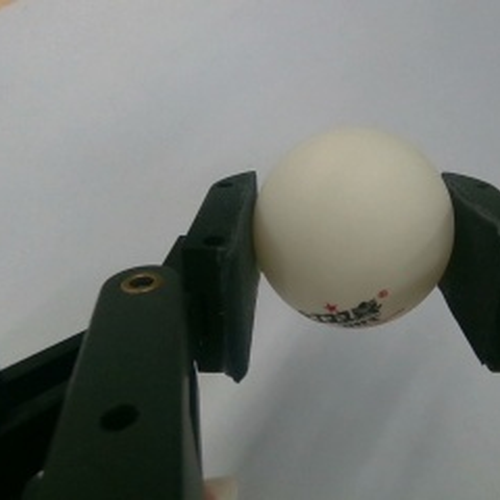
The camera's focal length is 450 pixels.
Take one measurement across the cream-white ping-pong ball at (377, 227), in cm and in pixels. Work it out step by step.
Physical size ≈ 4.2 cm
Edges: (255, 227), (453, 227)
Size in the image = 453 - 255 = 198 px
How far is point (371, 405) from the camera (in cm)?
15.4
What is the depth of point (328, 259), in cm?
8.2
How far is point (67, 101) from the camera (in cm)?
19.5
